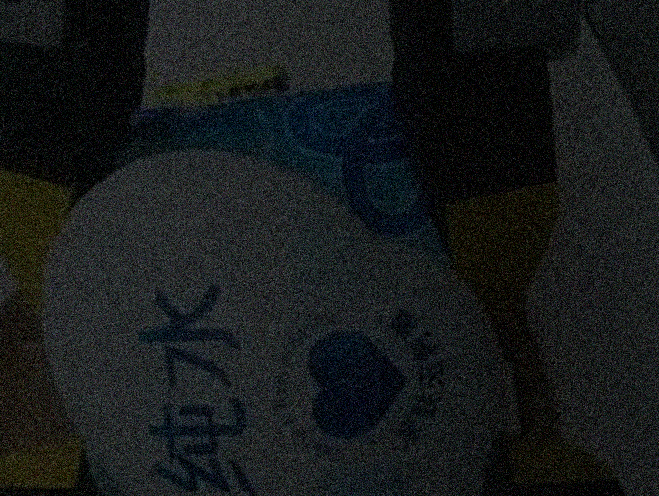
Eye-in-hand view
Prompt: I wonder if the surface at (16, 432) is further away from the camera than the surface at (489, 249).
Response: yes

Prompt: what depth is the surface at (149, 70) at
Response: 33.4 cm

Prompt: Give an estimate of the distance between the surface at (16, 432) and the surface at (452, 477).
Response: 27.9 cm

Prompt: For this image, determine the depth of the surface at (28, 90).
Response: 7.1 cm

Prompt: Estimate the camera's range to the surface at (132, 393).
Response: 7.7 cm

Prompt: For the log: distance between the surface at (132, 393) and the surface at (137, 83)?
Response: 5.4 cm

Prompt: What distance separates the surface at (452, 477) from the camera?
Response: 7.8 cm

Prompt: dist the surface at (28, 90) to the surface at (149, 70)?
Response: 29.0 cm

